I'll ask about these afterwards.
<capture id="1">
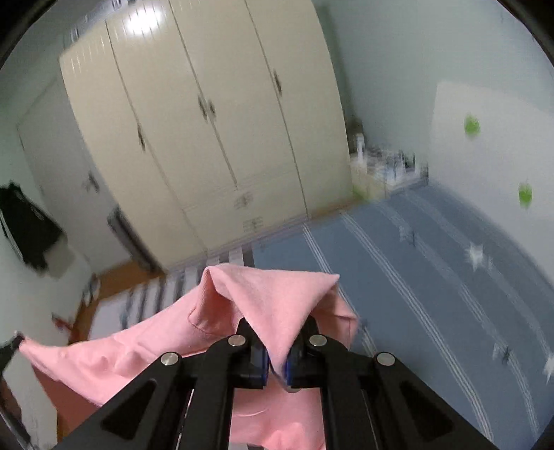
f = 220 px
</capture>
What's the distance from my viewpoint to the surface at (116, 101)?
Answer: The depth is 32.4 inches.
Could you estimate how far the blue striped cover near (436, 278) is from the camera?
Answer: About 21.3 inches.
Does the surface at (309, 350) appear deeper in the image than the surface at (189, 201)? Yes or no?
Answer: No.
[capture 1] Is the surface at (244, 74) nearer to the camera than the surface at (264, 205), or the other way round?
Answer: The surface at (244, 74), by the look of it.
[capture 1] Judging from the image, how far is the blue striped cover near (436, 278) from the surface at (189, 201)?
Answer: Estimated: 53.9 inches.
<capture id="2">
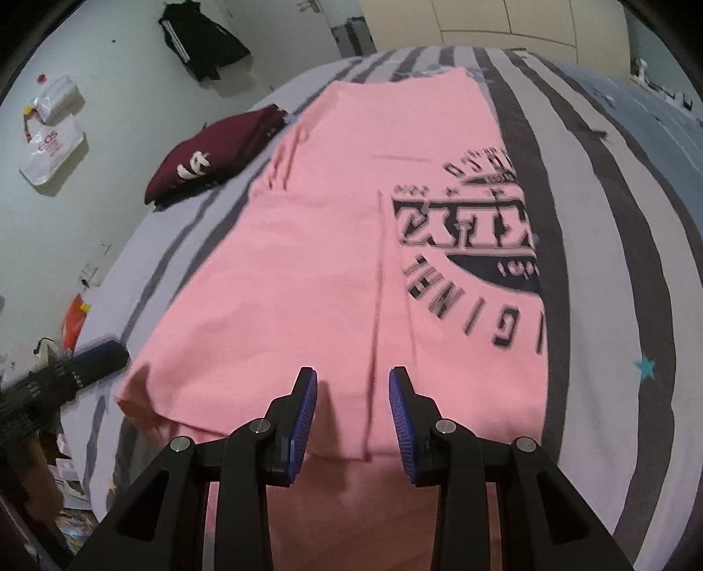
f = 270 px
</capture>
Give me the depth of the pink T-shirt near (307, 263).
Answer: 7.0 inches or so.
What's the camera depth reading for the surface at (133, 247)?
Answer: It's about 15.5 inches away.
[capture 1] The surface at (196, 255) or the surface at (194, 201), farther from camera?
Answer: The farther one is the surface at (196, 255).
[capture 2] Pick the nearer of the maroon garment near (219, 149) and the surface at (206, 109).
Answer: The maroon garment near (219, 149) is nearer.
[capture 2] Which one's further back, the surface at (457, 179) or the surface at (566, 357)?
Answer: The surface at (457, 179).
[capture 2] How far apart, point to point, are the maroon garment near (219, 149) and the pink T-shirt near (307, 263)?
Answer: Roughly 12.9 inches.
